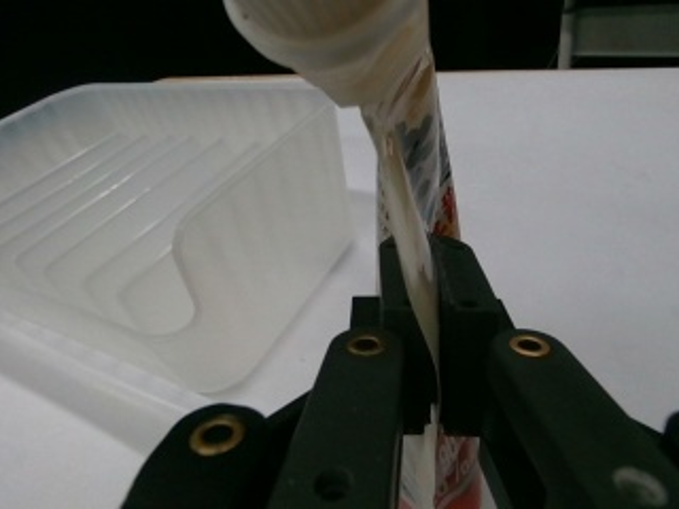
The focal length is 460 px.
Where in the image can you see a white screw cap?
(325, 32)

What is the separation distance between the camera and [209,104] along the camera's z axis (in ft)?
0.920

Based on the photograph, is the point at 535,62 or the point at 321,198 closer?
the point at 321,198

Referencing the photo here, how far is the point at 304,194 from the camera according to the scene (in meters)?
0.216

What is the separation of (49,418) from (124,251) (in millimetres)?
106

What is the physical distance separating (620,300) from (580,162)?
0.408 feet

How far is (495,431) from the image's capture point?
0.072 meters

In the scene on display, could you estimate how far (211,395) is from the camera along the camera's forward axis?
0.216m

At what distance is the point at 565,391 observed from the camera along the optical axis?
0.194ft

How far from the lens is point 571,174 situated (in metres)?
0.281

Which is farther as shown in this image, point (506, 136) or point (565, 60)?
point (565, 60)

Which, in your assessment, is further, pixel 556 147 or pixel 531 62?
pixel 531 62

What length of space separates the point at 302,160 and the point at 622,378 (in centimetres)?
16.2

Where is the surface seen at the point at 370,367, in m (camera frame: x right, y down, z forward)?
(0.005, 0.017, 0.068)

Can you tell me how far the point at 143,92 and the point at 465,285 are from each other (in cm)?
28.3

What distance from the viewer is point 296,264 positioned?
22.5cm

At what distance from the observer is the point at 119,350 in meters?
0.230

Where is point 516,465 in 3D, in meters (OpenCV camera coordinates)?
(0.026, 0.031, 0.066)
